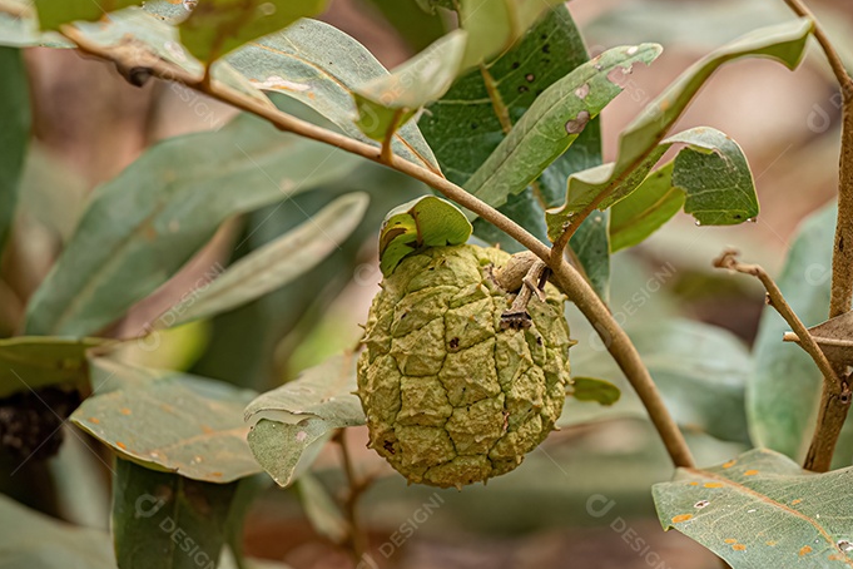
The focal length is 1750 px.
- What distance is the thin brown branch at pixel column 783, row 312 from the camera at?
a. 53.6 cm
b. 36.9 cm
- b
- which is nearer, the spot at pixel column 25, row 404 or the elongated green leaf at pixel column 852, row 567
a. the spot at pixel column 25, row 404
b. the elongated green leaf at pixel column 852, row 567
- b
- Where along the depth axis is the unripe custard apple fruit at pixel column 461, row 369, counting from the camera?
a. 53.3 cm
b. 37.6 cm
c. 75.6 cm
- b
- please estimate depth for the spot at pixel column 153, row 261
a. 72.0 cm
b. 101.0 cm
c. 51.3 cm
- c
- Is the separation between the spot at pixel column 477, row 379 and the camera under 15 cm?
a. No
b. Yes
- a
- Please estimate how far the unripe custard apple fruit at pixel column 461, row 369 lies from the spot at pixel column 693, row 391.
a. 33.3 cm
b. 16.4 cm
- b
